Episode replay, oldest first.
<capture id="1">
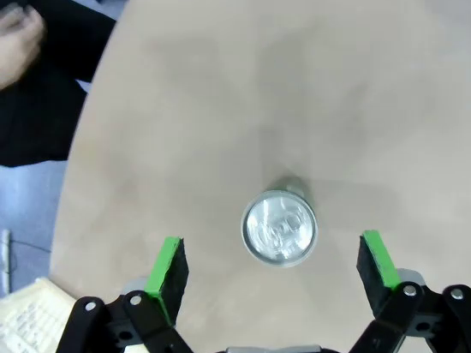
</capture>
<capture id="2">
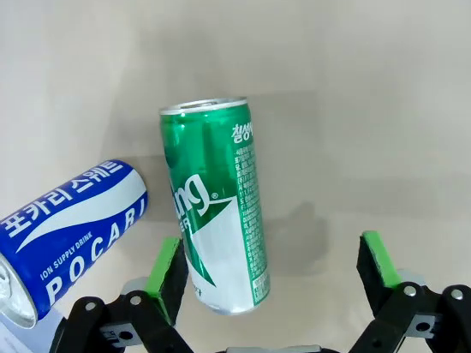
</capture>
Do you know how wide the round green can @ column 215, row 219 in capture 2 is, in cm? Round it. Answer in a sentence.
The real width of the round green can @ column 215, row 219 in capture 2 is roughly 5 cm.

